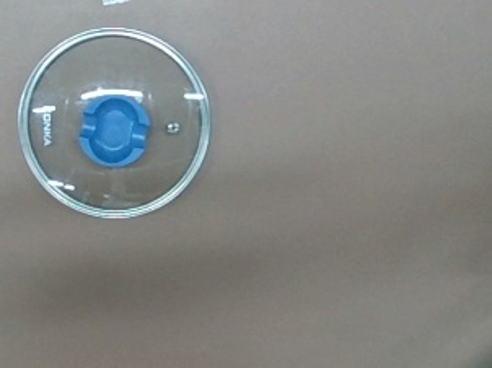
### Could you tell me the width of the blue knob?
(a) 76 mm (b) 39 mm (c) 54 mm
c

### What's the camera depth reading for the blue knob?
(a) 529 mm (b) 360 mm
a

